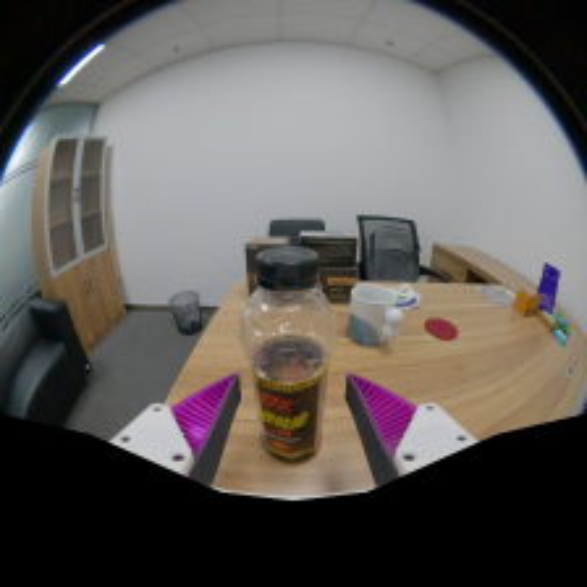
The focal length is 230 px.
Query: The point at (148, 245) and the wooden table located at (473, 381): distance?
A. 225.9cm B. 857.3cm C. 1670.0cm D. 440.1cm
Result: A
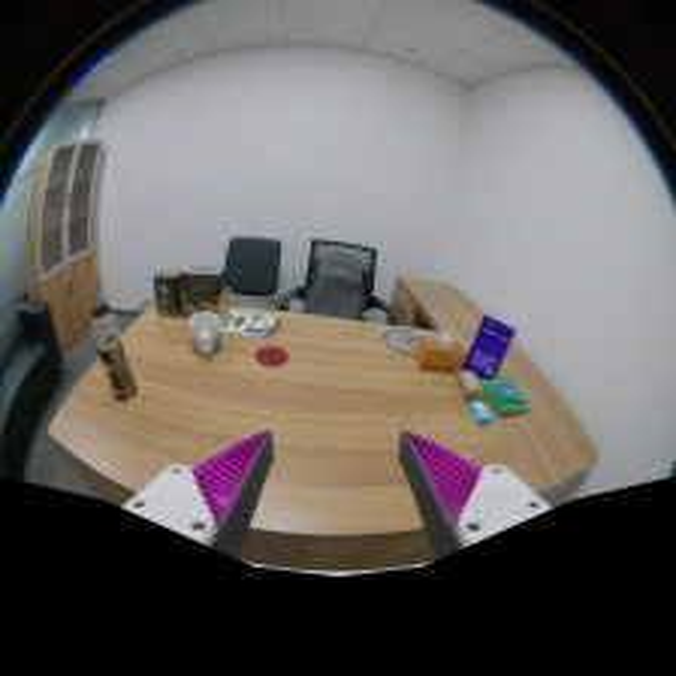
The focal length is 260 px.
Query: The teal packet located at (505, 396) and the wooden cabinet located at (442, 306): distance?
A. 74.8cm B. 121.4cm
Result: A
